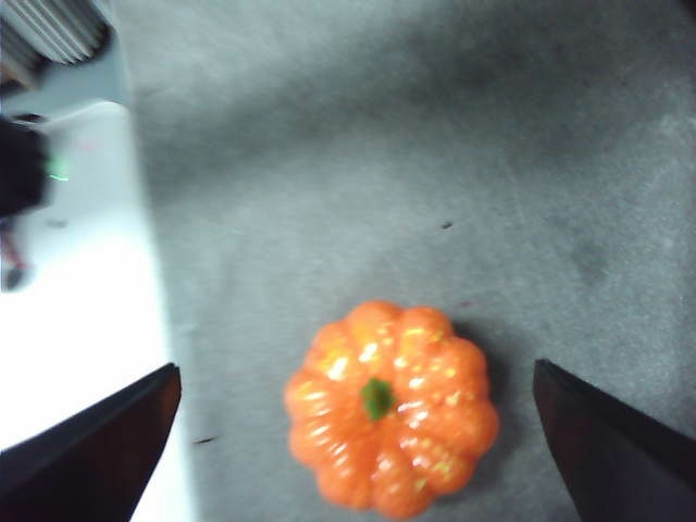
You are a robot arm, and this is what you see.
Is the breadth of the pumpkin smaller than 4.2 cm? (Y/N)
N
